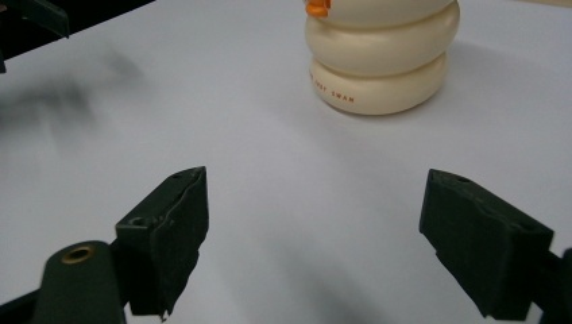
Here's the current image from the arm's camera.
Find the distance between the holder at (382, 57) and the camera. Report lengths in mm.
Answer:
It's about 176 millimeters away.
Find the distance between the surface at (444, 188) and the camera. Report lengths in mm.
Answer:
It's about 83 millimeters away.
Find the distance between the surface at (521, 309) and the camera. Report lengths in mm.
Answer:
It's about 67 millimeters away.
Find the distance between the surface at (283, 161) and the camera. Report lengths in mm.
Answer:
It's about 203 millimeters away.
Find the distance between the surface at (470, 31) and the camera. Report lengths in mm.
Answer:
It's about 268 millimeters away.
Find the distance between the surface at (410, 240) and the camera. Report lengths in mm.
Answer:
It's about 149 millimeters away.
